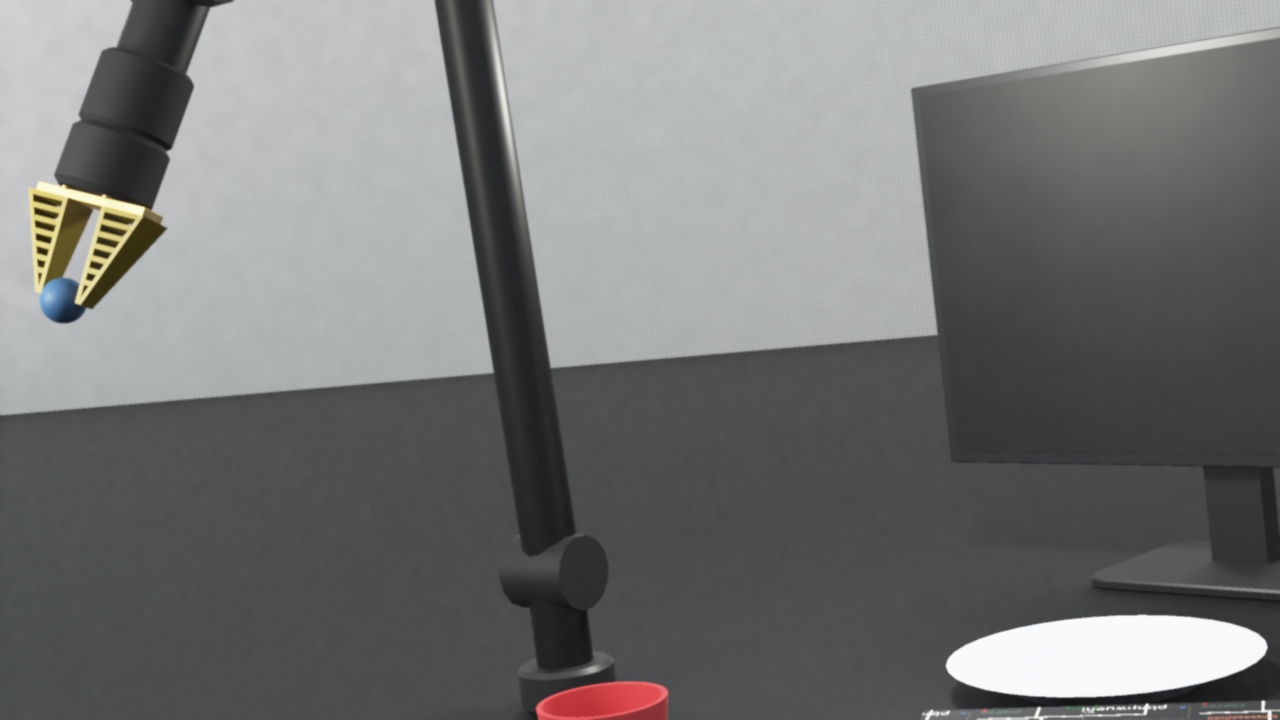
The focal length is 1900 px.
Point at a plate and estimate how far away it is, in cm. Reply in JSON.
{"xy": [1106, 659], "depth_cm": 145.9}
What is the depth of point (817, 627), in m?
1.702
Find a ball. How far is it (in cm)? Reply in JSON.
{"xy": [61, 301], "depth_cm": 117.8}
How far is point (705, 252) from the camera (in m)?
4.946
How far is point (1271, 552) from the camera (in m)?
1.696
